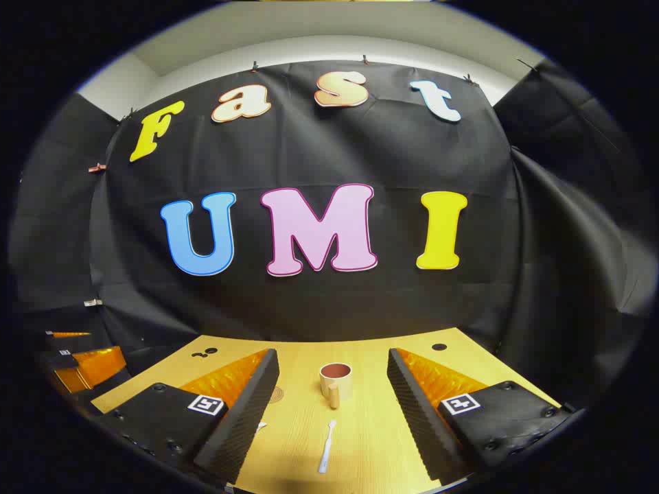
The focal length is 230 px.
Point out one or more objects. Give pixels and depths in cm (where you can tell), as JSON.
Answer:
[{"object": "desktop", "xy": [365, 439]}, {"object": "cup", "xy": [335, 381], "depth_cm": 39.8}, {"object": "coaster", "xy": [276, 394]}, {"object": "white toothbrush", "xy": [327, 446]}]

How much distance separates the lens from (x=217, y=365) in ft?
1.895

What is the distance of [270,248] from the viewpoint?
676 mm

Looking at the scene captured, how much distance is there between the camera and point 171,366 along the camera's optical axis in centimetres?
50.8

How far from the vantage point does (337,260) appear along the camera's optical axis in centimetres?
69.0

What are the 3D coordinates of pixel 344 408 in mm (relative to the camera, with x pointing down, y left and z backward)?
(429, -36, -385)

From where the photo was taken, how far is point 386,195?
2.225 feet

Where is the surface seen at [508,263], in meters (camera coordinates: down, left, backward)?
(0.070, -0.758, -0.708)

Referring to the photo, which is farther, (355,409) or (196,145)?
(196,145)

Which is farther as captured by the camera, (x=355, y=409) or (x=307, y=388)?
(x=307, y=388)

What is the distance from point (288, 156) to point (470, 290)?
0.864 metres

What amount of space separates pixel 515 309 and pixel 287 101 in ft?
4.202

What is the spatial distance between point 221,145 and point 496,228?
1.091 meters

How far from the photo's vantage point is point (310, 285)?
70.7 centimetres

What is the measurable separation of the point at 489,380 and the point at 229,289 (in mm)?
882

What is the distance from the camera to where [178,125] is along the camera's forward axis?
0.588 metres

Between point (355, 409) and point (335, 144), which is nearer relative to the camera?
point (355, 409)

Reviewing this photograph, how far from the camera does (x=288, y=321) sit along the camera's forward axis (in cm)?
75.0
